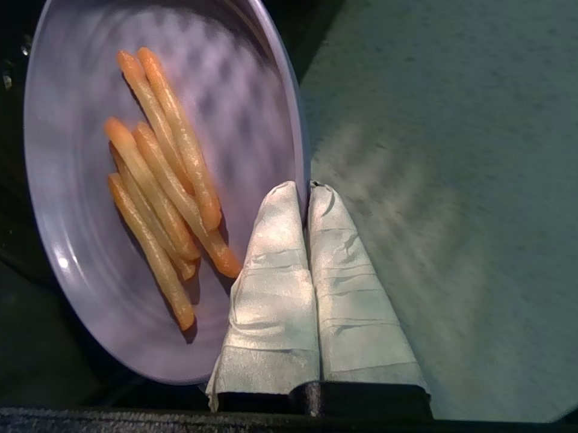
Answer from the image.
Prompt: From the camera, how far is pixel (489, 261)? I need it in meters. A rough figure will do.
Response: 0.24

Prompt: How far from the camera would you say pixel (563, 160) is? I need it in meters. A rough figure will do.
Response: 0.21

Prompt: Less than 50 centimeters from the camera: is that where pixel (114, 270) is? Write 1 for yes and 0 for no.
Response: 1

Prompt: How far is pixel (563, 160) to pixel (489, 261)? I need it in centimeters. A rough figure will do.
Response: 7

